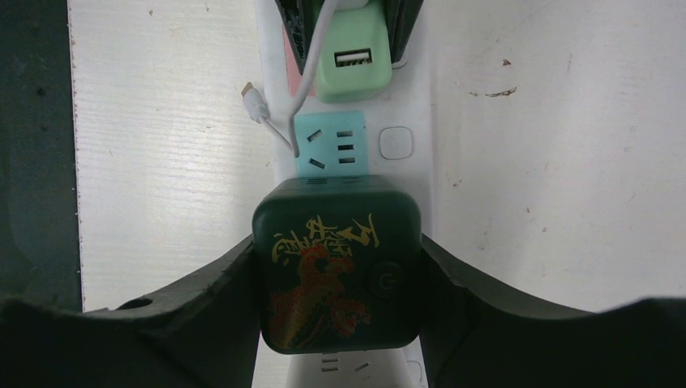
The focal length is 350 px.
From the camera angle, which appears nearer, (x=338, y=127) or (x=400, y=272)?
(x=400, y=272)

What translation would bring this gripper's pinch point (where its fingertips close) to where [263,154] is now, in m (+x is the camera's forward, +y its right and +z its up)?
(0.044, -0.043, 0.041)

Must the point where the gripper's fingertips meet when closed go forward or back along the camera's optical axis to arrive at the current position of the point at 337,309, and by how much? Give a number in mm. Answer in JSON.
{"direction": "back", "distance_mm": 38}

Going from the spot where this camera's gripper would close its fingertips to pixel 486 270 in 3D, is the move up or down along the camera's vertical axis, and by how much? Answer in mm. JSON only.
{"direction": "down", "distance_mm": 27}

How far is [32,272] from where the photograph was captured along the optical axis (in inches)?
7.93

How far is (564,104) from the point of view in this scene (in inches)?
7.62

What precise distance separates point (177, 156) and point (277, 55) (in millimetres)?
81

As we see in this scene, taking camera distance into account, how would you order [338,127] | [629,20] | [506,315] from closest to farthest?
[506,315], [338,127], [629,20]

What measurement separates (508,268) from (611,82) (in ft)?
0.39

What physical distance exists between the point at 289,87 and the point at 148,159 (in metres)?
0.09

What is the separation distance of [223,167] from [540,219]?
18.6cm

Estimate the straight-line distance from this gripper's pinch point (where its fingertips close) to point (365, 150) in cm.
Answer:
4.4

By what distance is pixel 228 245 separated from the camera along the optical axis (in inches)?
7.96

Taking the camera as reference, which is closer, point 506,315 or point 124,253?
point 506,315

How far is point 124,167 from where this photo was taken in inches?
7.56

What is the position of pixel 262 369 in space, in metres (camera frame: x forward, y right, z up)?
(0.218, -0.051, -0.108)

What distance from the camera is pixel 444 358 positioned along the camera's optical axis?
0.10m

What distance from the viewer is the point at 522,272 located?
8.32 inches

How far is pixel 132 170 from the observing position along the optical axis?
192mm

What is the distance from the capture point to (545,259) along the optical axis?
0.21 m

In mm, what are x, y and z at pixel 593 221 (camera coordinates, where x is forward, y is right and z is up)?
(207, 150, -14)

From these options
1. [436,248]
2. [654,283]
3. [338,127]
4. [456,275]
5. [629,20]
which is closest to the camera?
[456,275]

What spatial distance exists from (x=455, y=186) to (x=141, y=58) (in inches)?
7.24

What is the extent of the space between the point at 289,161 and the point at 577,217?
0.565 ft

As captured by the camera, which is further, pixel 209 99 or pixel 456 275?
pixel 209 99

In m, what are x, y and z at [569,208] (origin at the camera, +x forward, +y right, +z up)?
(0.205, 0.134, -0.007)

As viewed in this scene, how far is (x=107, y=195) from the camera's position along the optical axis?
0.638 feet
